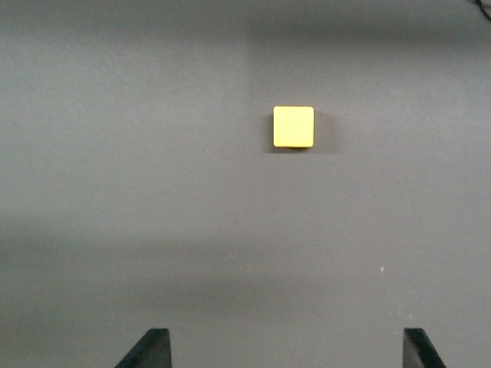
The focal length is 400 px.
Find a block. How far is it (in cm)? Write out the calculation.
Pixel: (292, 128)
Edge pixels: (293, 106), (293, 148)
Apparent size = 148 - 106 = 42 px
Actual size ≈ 5.3 cm
Depth = focal length × actual size / apparent size = 400 × 5.3 / 42 = 50.5 cm
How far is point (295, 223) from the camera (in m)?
0.573
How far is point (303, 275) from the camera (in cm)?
58.5
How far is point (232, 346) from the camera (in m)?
0.606
